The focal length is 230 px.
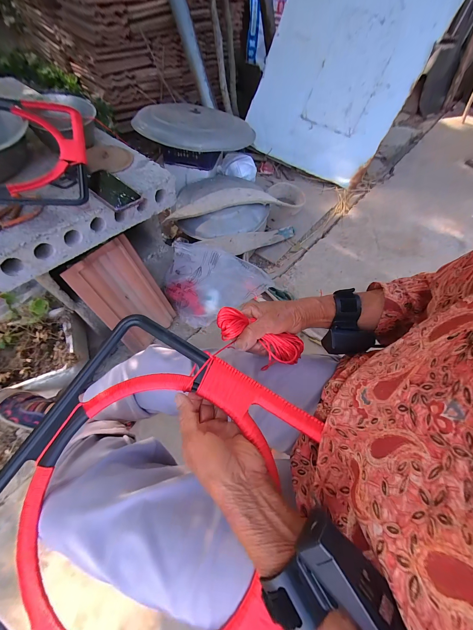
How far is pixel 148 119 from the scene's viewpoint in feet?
3.881

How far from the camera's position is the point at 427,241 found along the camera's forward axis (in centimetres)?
130.5

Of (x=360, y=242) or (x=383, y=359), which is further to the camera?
(x=360, y=242)

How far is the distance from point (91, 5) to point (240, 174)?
122.2 centimetres

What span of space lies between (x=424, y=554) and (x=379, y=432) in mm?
88

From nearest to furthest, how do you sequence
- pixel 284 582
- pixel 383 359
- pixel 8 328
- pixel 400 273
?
1. pixel 284 582
2. pixel 383 359
3. pixel 8 328
4. pixel 400 273

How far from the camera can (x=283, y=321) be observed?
0.330m

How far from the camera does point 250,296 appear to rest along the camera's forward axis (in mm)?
876

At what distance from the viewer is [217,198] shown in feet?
3.475

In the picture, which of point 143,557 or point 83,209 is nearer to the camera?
point 143,557

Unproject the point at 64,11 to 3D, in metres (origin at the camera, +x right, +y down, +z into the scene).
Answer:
(-1.016, -1.797, 1.373)

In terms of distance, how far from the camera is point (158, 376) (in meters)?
0.294

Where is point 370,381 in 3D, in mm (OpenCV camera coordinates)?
(149, 75, 259)

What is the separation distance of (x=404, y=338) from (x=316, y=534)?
0.676 ft

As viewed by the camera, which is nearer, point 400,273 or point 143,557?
point 143,557

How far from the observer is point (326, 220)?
4.466 ft

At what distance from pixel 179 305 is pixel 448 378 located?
0.795 metres

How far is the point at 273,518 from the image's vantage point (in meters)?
0.204

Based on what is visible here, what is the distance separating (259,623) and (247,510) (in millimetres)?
120

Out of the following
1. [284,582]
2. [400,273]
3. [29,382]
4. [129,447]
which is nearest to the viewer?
[284,582]

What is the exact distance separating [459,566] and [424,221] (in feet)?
5.764

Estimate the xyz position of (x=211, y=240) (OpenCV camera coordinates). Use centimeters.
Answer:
(-11.1, -33.0, 102.5)

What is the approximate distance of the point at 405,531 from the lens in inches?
6.30
